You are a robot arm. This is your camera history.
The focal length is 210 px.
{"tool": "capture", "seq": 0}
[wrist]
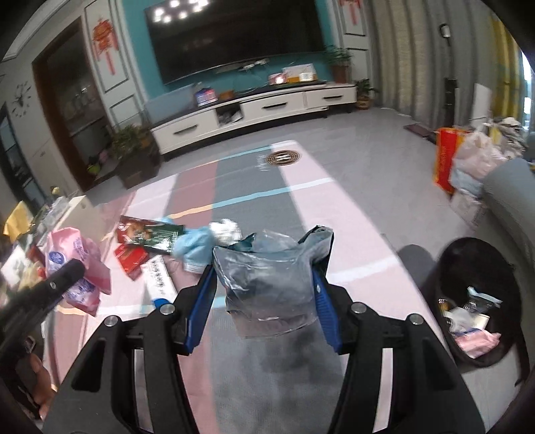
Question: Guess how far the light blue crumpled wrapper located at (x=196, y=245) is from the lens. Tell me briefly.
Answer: About 26.4 centimetres.

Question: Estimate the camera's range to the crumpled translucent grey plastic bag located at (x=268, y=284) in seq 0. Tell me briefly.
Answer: It's roughly 9.0 centimetres from the lens.

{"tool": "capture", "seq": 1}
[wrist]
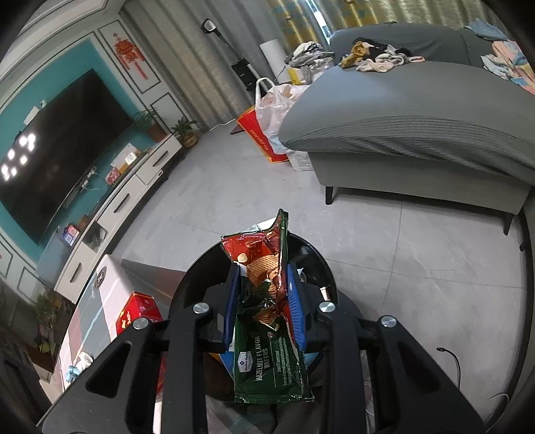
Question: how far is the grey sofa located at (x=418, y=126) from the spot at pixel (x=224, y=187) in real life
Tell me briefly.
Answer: approx 111.4 centimetres

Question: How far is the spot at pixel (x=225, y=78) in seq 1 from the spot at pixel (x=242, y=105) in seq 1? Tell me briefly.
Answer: 38.2 centimetres or so.

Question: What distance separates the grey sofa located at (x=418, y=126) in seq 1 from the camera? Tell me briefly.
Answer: The depth is 32.0 centimetres.

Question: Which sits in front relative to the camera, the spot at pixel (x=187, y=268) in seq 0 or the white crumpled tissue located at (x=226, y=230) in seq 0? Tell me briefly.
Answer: Closer: the spot at pixel (x=187, y=268) in seq 0

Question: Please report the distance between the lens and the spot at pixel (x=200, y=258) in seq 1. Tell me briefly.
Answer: The camera is 28.9 centimetres from the spot at pixel (x=200, y=258) in seq 1.

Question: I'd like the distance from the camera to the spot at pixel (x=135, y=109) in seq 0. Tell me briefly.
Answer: Looks like 160.0 centimetres.

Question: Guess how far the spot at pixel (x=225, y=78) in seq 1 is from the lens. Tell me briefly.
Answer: Estimated at 176.7 centimetres.

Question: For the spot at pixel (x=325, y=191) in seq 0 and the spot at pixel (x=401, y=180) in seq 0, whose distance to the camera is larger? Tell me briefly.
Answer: the spot at pixel (x=401, y=180) in seq 0

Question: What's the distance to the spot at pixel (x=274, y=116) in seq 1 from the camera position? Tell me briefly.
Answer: Around 79.4 centimetres.

